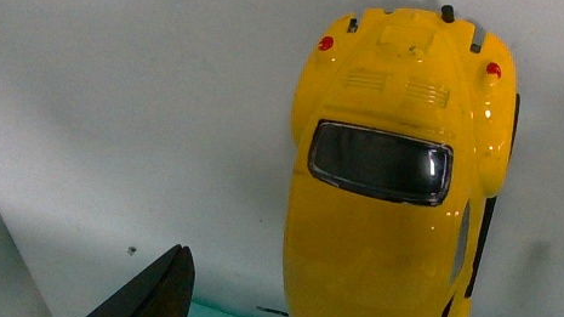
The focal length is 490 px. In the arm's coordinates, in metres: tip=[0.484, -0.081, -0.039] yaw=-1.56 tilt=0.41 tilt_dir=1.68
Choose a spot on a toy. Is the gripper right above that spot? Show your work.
Toy: at (405, 100)
Going straight down, the gripper lands at: (379, 248)
Gap right in the image: about 0.002 m
Gap up in the image: about 0.034 m
Image right, in the arm's axes = (cos(yaw), sin(yaw)) = (cos(-1.56), sin(-1.56)) = (0.011, -1.000)
Image up, in the arm's axes = (-sin(yaw), cos(yaw)) = (1.000, 0.011)
Move = gap right * image right + gap up * image up = 0.002 * (0.011, -1.000) + 0.034 * (1.000, 0.011) = (0.034, -0.002) m
New position = tip + move = (0.484, -0.081) + (0.034, -0.002) = (0.518, -0.083) m
Length of the move = sqrt(0.034^2 + (-0.002)^2) = 0.034 m
Lined up (within 0.02 m)? 0.034 >= 0.02, so no
